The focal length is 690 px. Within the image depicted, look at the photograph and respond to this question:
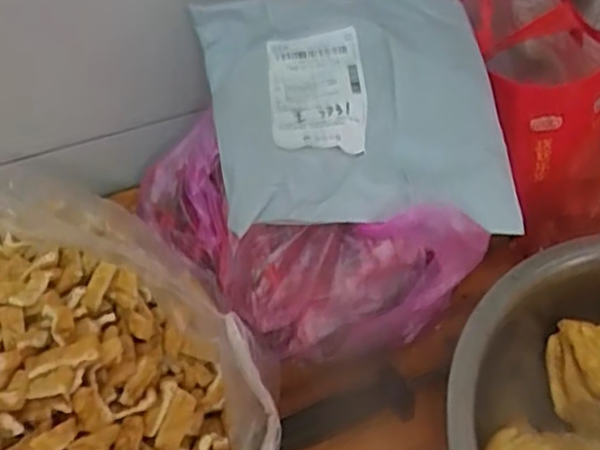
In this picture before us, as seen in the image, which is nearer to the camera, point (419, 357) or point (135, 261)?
point (135, 261)

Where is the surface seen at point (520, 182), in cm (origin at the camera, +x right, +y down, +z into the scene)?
(21.0, -4.0, 65.7)

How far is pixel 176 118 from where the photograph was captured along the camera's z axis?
0.71 m

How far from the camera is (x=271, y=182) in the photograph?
0.49 m

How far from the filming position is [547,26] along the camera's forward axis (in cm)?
63.8

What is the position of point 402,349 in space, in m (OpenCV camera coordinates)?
(0.092, 0.112, 0.617)

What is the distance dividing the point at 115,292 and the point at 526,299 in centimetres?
33.1

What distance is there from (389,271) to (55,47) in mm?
365

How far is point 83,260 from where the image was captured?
0.54 meters

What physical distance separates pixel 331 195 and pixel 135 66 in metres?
0.27

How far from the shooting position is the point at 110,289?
1.694 feet

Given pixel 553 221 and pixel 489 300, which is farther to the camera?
pixel 553 221

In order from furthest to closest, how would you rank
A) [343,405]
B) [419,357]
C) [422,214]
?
[419,357], [343,405], [422,214]

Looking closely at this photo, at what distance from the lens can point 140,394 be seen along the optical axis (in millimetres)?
481

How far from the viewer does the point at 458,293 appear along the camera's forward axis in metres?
0.63

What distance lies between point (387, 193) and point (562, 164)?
0.22 metres

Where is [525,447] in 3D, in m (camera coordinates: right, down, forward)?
(0.166, 0.164, 0.504)

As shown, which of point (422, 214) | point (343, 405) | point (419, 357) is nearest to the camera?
point (422, 214)

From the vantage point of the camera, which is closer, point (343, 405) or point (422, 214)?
point (422, 214)

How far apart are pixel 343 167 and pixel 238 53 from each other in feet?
0.50

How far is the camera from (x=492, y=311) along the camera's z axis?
516mm

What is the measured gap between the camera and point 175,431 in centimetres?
47.9

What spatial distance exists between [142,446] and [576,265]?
0.37 meters
